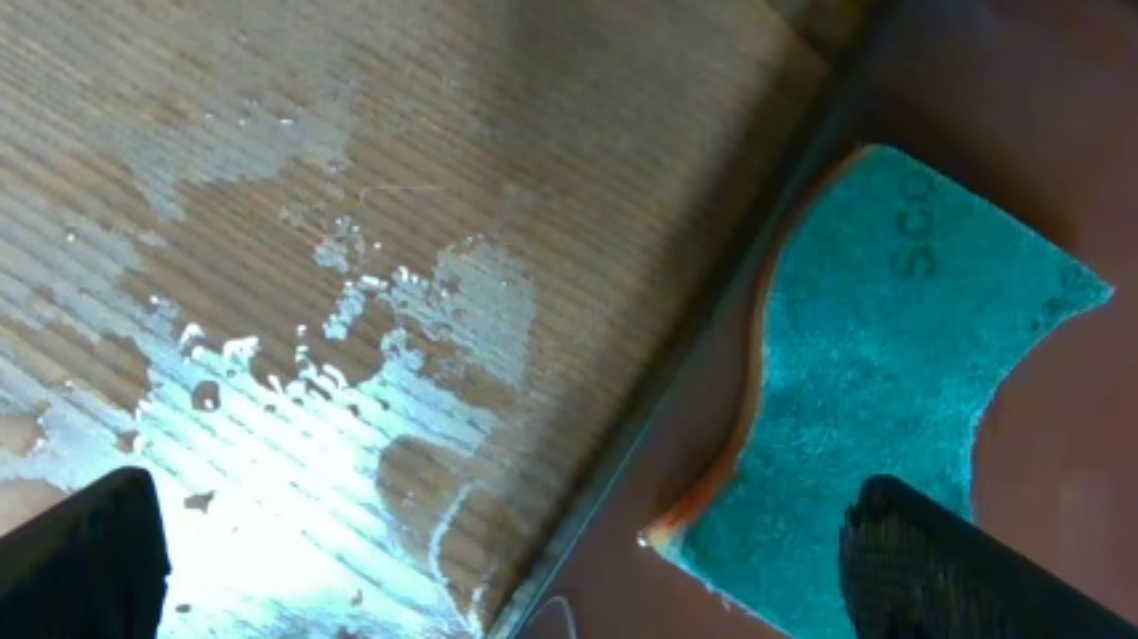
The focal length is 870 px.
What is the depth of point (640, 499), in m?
0.24
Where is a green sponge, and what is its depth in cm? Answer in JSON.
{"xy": [920, 291], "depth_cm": 20.6}
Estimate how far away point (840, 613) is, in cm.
20.8
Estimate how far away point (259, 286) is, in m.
0.24
